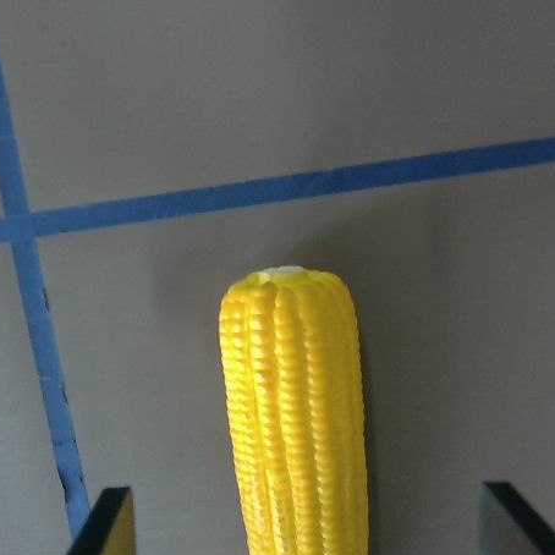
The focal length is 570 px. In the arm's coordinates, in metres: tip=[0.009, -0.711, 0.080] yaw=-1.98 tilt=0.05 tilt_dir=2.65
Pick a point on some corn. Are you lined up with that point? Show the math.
Corn: at (287, 324)
Spot straight below the gripper: (293, 445)
Offset right in the picture ≈ -0.002 m
Offset up in the picture ≈ 0.043 m
Picture right, in the arm's axes = (cos(yaw), sin(yaw)) = (cos(-1.98), sin(-1.98)) = (-0.398, -0.917)
Picture up, in the arm's axes = (-sin(yaw), cos(yaw)) = (0.917, -0.398)
Move = offset right * picture right + offset up * picture up = -0.002 * (-0.398, -0.917) + 0.043 * (0.917, -0.398) = (0.040, -0.015) m
New position = tip + move = (0.009, -0.711) + (0.040, -0.015) = (0.049, -0.726) m
Length of the move = sqrt(0.040^2 + (-0.015)^2) = 0.043 m
Lined up (within 0.02 m)? 0.043 >= 0.02, so no
